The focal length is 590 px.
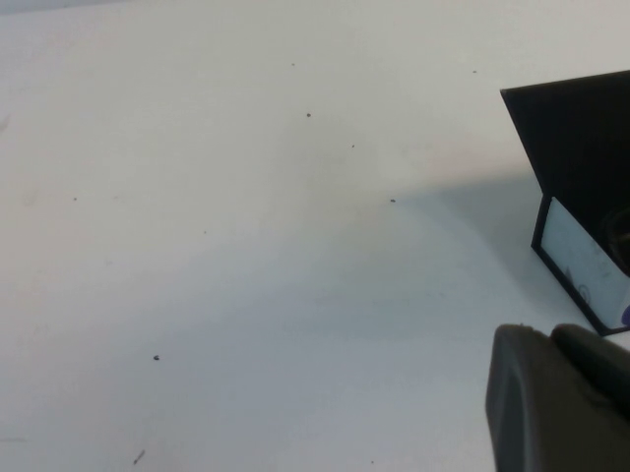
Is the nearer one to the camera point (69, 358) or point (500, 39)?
point (69, 358)

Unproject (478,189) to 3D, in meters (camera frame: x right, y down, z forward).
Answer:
(0.110, -0.036, 0.392)

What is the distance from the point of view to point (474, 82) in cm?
49.6

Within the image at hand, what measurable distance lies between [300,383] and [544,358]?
0.700 ft

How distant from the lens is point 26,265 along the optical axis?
387 mm

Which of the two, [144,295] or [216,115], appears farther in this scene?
[216,115]

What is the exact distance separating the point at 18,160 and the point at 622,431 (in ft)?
1.654

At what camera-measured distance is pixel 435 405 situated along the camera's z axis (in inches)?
10.96

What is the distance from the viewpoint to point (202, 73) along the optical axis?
56.8 centimetres

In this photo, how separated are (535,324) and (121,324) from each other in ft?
0.739

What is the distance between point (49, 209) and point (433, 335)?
28.8cm

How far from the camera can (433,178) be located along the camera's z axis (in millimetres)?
406

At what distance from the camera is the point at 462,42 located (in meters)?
0.551

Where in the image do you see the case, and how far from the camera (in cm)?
[581,147], 29.5 cm

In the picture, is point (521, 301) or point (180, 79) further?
point (180, 79)

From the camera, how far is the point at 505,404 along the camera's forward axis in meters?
0.103

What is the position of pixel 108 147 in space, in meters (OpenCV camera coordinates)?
(-0.164, -0.079, 0.485)

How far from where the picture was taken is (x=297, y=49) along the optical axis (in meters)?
0.583
